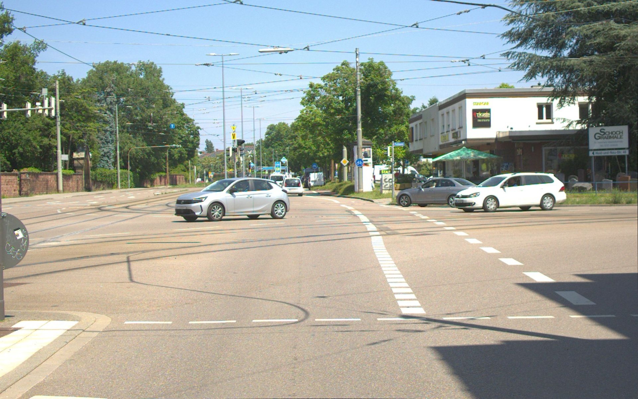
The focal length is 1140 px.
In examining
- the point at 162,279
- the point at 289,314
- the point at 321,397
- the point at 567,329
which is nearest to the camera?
the point at 321,397

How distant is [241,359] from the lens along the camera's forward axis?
963cm

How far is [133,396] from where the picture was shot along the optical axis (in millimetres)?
8187

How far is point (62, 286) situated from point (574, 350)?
8.22 metres

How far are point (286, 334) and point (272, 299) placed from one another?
9.80 feet

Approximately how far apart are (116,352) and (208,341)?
3.26 feet

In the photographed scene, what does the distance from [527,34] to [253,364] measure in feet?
192

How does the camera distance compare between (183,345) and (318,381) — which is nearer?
(318,381)

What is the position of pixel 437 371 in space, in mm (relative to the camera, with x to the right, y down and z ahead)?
(950, 1381, 8998)

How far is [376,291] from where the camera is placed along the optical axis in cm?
1481

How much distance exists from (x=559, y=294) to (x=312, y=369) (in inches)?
238

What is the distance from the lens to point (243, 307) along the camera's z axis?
13304mm

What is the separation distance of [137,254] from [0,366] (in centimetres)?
1300

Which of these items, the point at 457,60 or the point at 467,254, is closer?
the point at 467,254

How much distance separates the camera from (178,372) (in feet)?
29.5

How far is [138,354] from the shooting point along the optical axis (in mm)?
9904

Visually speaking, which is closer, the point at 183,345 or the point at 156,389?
the point at 156,389

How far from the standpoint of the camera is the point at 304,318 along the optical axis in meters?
12.3

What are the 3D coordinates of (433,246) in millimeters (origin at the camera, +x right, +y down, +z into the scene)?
(2409, 1056, 23573)

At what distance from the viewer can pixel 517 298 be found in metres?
13.9

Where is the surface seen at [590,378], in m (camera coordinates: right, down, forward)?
(2.09, 1.38, 8.68)

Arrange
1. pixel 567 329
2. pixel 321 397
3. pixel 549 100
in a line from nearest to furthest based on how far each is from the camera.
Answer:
pixel 321 397 → pixel 567 329 → pixel 549 100

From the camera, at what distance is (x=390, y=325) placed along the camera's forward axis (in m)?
11.6
